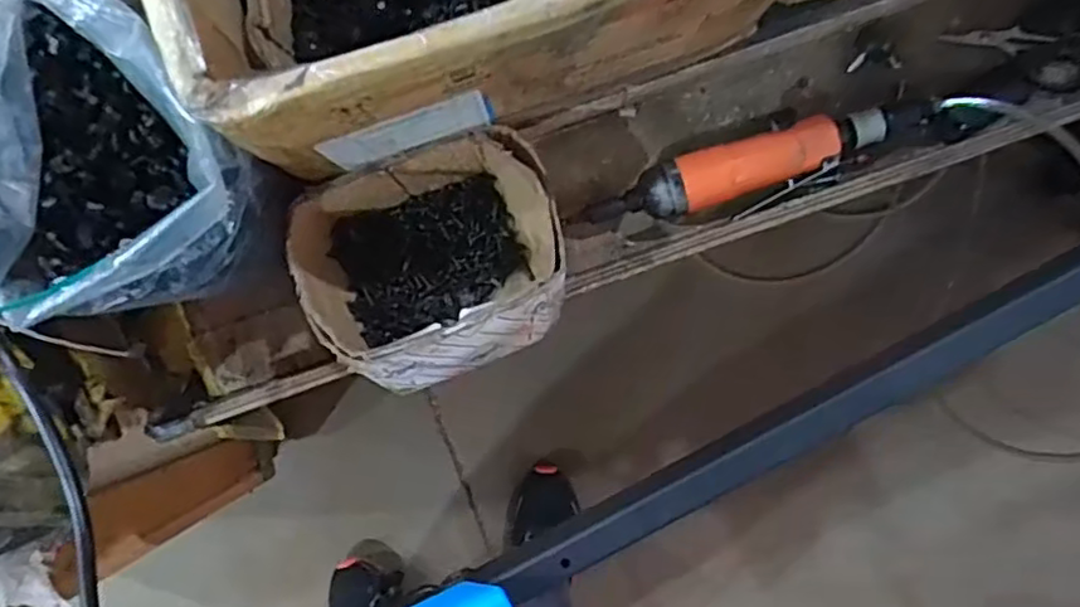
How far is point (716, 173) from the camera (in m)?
0.542
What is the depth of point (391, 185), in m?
0.480
